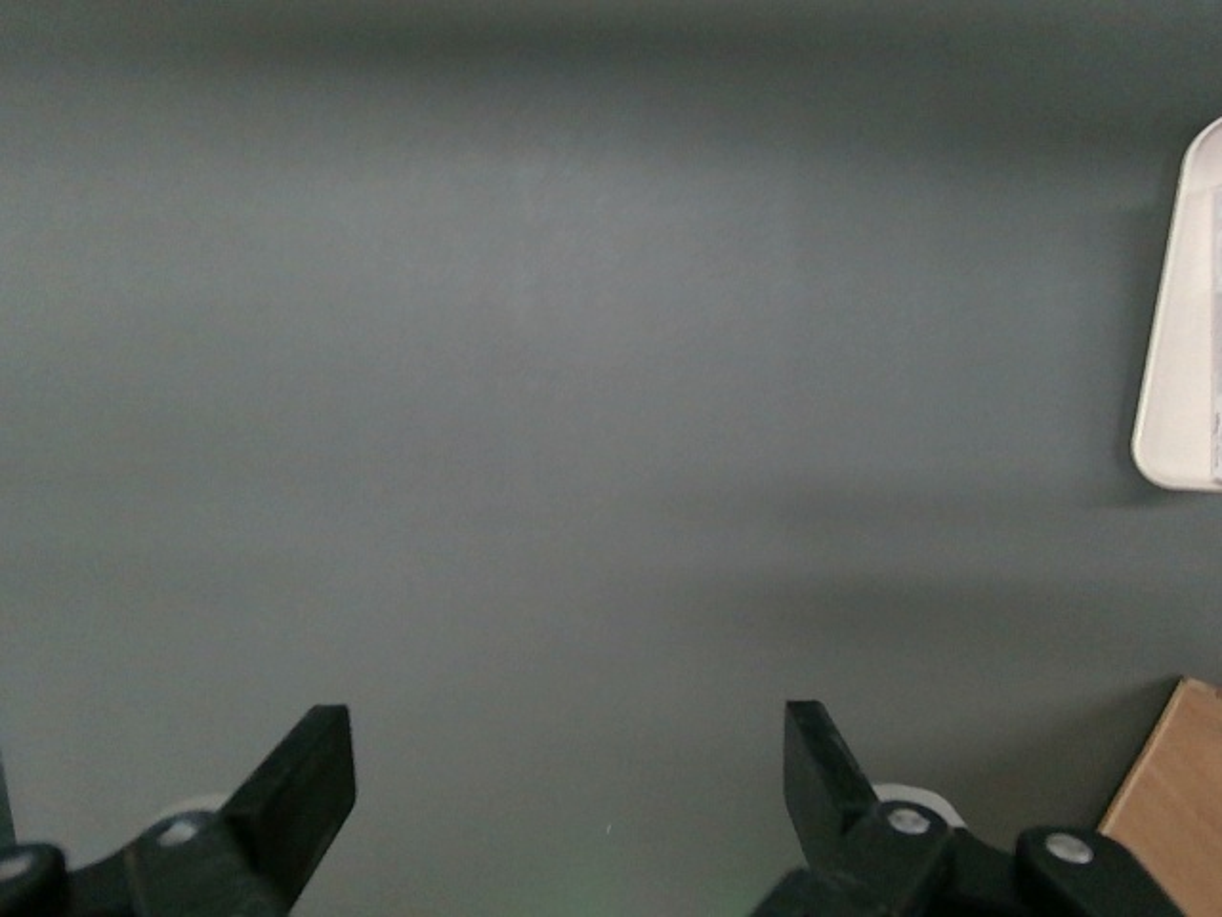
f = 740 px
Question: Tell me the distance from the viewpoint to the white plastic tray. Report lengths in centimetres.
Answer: roughly 55.7 centimeters

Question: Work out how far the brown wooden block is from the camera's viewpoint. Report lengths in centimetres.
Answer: roughly 56.1 centimeters

